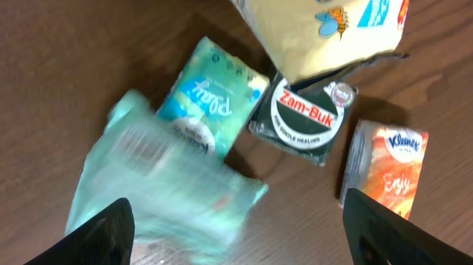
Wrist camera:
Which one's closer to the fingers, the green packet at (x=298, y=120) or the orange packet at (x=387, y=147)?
green packet

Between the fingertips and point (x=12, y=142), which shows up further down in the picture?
the fingertips

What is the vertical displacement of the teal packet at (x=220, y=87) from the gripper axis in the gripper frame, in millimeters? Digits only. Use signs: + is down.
-15

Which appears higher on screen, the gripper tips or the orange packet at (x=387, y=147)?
the orange packet at (x=387, y=147)

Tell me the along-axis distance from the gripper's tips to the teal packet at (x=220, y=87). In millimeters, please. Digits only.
93

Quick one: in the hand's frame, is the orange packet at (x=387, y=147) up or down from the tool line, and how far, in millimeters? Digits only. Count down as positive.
34

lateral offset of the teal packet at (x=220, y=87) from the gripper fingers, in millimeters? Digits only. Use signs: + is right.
-8

